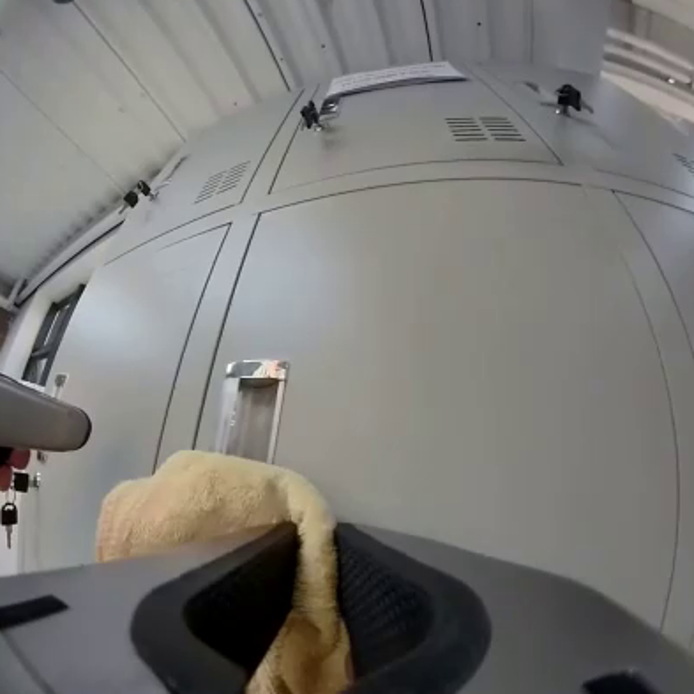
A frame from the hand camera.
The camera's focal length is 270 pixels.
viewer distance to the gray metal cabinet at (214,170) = 28.9 centimeters
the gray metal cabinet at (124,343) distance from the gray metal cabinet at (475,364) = 27.2 centimeters
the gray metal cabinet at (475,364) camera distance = 11.2 centimeters
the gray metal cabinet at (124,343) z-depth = 21.1 centimeters
